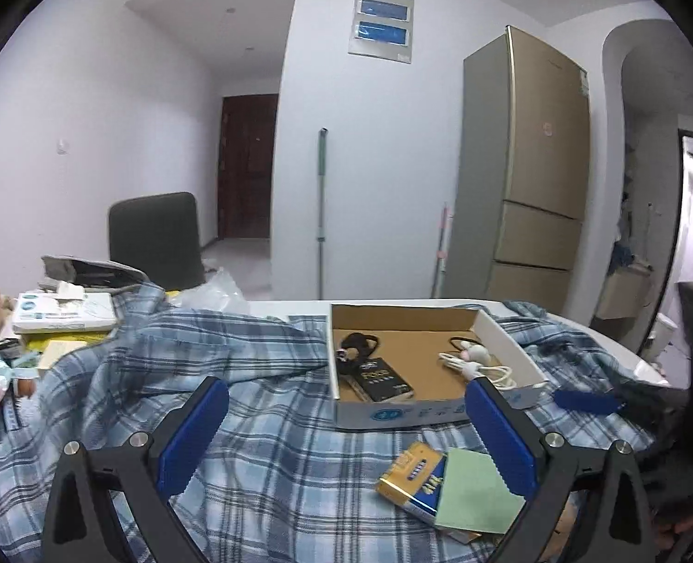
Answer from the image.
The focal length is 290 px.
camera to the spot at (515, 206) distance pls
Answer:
955 millimeters
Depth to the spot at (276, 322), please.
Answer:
348 millimeters
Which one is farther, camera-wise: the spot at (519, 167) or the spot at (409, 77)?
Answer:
The spot at (409, 77)
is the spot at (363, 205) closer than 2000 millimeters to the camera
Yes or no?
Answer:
Yes
